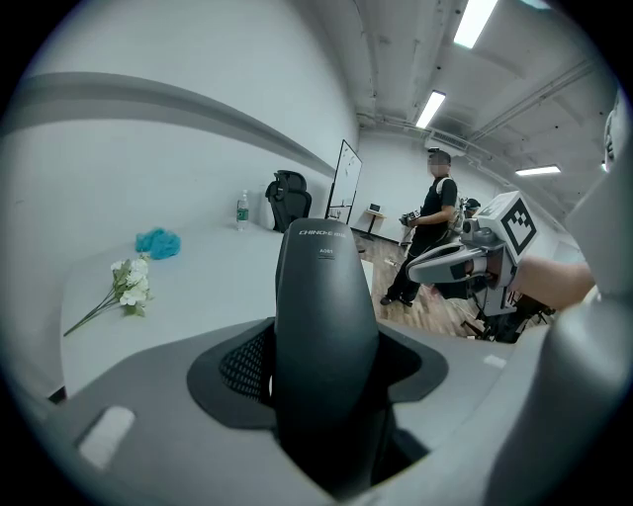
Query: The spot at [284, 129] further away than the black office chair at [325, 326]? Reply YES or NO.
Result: YES
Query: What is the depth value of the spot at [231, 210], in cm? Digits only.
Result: 109.0
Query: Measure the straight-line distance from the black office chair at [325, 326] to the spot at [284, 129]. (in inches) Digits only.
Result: 62.7
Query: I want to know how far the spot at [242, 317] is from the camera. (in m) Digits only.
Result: 0.312
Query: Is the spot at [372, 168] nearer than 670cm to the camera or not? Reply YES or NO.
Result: YES
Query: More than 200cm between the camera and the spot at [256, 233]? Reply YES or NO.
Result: NO
